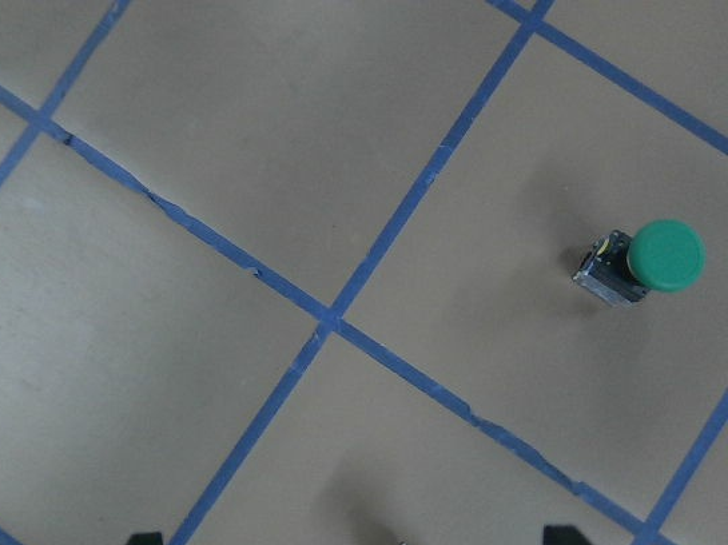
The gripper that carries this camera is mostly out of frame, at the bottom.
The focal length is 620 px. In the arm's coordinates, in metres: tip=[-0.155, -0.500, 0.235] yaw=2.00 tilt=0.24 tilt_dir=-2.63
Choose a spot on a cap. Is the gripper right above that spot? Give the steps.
Cap: pixel (667, 253)
Going straight down, the gripper lands at: (332, 458)
Error right in the image: about 0.176 m
Error up in the image: about 0.111 m
Image right, in the arm's axes = (cos(yaw), sin(yaw)) = (cos(2.00), sin(2.00)) = (-0.416, 0.909)
Image up, in the arm's axes = (-sin(yaw), cos(yaw)) = (-0.909, -0.416)
Move = error right * image right + error up * image up = 0.176 * (-0.416, 0.909) + 0.111 * (-0.909, -0.416) = (-0.174, 0.114) m
Target = tip + move = (-0.155, -0.500) + (-0.174, 0.114) = (-0.329, -0.386) m
Length of the move = sqrt((-0.174)^2 + 0.114^2) = 0.208 m
Lined up (within 0.02 m)? 0.208 >= 0.02, so no
